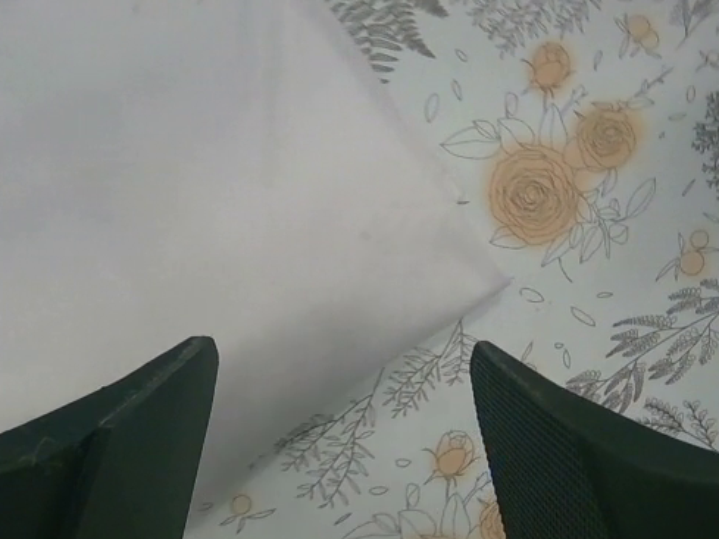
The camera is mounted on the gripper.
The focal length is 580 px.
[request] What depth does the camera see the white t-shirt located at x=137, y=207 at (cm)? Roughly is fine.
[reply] 21cm.
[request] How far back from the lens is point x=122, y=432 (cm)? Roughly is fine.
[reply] 9cm.
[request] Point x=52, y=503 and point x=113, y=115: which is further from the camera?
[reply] Point x=113, y=115.
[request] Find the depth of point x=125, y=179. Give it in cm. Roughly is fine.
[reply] 22cm.
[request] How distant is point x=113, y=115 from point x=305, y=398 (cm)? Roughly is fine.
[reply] 14cm.
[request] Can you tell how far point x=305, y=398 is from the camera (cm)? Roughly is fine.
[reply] 23cm.
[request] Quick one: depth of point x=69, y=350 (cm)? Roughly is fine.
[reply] 20cm.
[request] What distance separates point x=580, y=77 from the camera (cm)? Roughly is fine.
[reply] 25cm.
